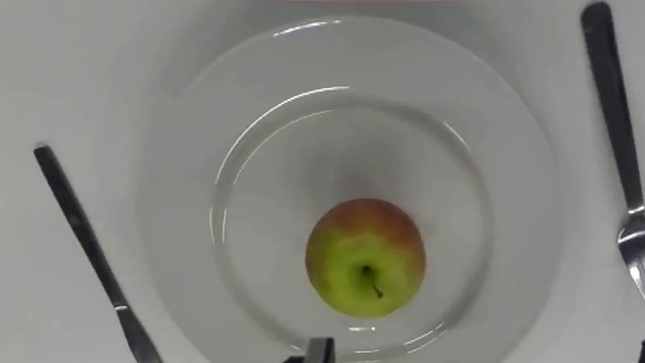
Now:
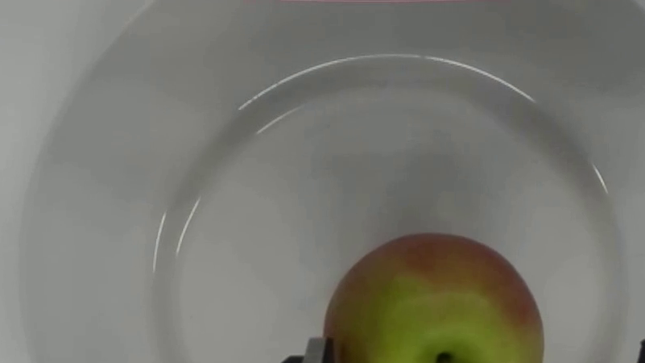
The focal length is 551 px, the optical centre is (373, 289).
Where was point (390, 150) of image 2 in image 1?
[337, 145]
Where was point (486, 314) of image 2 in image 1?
[380, 244]
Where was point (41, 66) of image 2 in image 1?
[130, 121]
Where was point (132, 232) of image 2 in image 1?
[197, 212]
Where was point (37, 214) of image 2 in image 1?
[145, 210]
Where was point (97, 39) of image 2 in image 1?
[158, 101]
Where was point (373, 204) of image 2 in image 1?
[331, 178]
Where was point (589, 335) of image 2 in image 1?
[477, 241]
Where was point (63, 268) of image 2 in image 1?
[163, 237]
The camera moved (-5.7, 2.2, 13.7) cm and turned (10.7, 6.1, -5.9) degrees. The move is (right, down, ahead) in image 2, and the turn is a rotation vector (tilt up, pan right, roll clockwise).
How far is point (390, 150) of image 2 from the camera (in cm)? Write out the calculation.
Same point in image 1: (337, 145)
Lens distortion: small
Corrected for the turn = (337, 145) rotated by (-10.7, -6.1, 5.9) degrees = (289, 244)
Parallax in x = 289 - 390 = -101 px
Pixels from centre = 289 - 373 = -84 px
Depth = (focal length · move right - pixels from centre · move ahead) / parallax = (551 · (-5.7) - (-84) · 13.7) / (-101) = (-3140.7 - (-1150.8)) / (-101) = -1989.9 / (-101) = 19.7 cm
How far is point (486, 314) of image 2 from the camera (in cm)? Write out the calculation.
Same point in image 1: (380, 244)
Lens distortion: small
Corrected for the turn = (380, 244) rotated by (-10.7, -6.1, 5.9) degrees = (320, 345)
Parallax in x = 320 - 486 = -166 px
Pixels from centre = 320 - 373 = -53 px
Depth = (focal length · move right - pixels from centre · move ahead) / parallax = (551 · (-5.7) - (-53) · 13.7) / (-166) = (-3140.7 - (-726.1)) / (-166) = -2414.6 / (-166) = 14.5 cm
